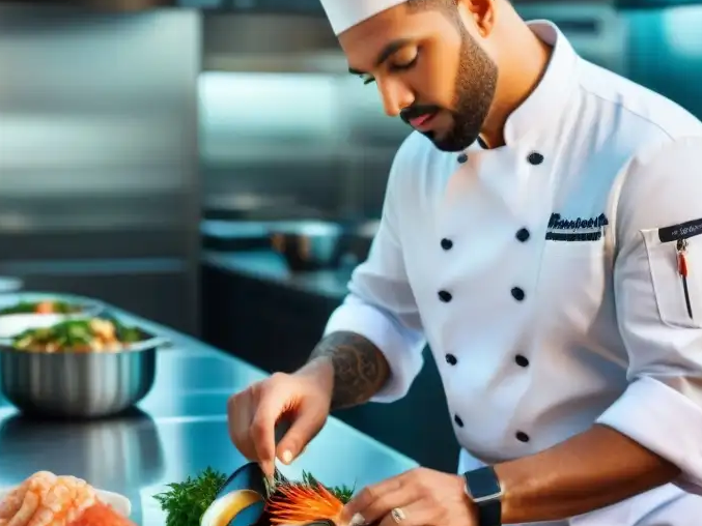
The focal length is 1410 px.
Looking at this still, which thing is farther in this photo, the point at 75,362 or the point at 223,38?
the point at 223,38

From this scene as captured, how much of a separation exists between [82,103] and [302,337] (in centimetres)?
143

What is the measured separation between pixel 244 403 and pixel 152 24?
3.99 m

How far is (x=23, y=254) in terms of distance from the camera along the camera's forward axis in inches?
224

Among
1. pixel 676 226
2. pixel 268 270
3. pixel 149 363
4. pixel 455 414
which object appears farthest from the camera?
pixel 268 270

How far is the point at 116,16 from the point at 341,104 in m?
1.10

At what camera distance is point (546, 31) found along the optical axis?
2.11 meters

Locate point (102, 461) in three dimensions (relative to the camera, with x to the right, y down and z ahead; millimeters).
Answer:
(-404, 323, 2290)

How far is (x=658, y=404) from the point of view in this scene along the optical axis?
1.79 metres

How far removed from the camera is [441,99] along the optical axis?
6.19ft

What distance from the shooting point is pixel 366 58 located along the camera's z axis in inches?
74.5

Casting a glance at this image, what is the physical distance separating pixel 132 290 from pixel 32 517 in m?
4.21

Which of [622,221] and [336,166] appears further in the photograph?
[336,166]

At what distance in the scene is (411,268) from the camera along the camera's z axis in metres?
2.28

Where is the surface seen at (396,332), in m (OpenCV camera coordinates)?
(0.08, 0.12, 2.39)

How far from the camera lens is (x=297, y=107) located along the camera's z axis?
20.6 feet

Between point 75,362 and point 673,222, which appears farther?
point 75,362

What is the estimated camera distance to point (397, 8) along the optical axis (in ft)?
6.14

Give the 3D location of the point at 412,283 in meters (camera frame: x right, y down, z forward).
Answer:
(0.10, 0.03, 2.28)

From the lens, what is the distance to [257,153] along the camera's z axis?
6234mm

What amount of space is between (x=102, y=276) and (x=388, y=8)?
13.3ft

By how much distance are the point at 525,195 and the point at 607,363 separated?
10.7 inches

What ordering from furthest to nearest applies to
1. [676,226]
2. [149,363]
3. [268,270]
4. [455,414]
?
1. [268,270]
2. [149,363]
3. [455,414]
4. [676,226]
